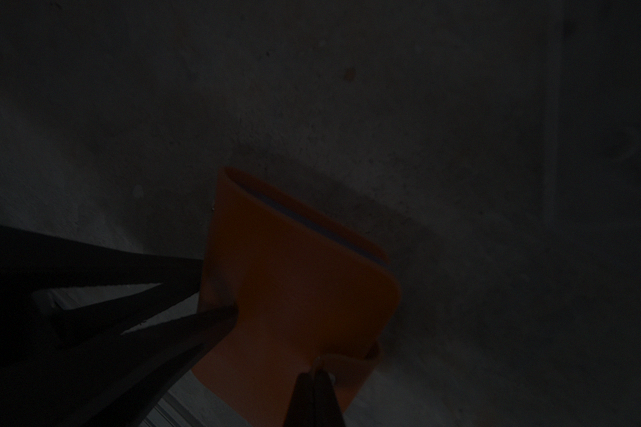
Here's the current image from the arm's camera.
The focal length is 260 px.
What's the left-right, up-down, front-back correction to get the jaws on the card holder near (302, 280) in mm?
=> Left 1 millimeter, up 33 millimeters, forward 14 millimeters.
